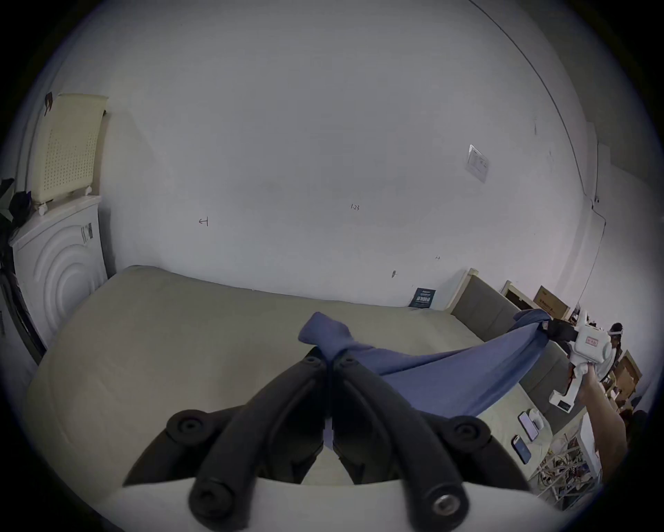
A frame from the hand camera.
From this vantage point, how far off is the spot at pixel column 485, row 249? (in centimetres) Roughly 111.8 cm.
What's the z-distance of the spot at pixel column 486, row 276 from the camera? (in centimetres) Roughly 123.8 cm.
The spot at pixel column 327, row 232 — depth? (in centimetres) Roughly 85.5 cm.
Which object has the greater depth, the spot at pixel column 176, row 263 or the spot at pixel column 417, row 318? The spot at pixel column 417, row 318.
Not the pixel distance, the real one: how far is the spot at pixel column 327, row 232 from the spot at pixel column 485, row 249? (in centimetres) Roughly 113.9 cm.
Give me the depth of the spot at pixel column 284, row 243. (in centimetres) Roughly 83.1 cm.
